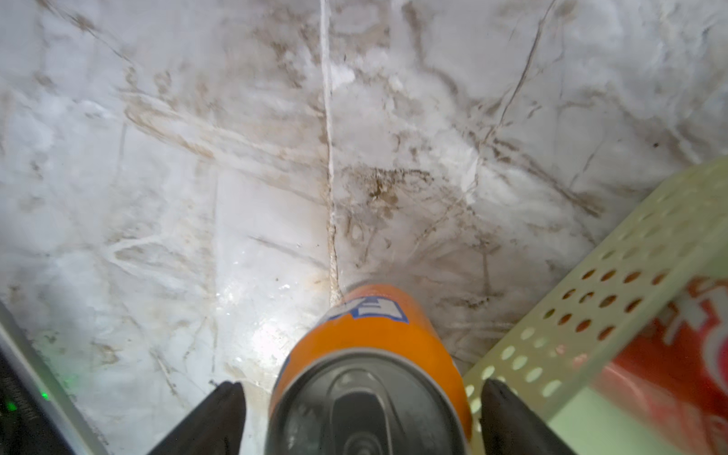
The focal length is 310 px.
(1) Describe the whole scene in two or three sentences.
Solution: The camera looks down on a white and grey marble-patterned surface with brownish veins and a pale seam running down it. An orange can with a silver top is at the bottom between two dark gripper fingertips. A pale green basket with something red inside is on the right, and a dark object with small green lights is at the lower left.
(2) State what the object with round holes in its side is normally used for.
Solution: A basket is normally used for holding or storing things.
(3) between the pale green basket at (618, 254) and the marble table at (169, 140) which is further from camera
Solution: marble table
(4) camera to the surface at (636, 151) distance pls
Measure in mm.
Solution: 191
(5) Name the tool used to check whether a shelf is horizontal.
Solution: A spirit level.
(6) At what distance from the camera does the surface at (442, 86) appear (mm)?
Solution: 203
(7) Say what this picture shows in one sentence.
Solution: A gripper's dark fingertips are on either side of an orange can with a silver top, on a marble-patterned surface beside a pale green basket.
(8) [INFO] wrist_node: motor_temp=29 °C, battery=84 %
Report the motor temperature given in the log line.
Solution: The motor temperature is 29 °C.
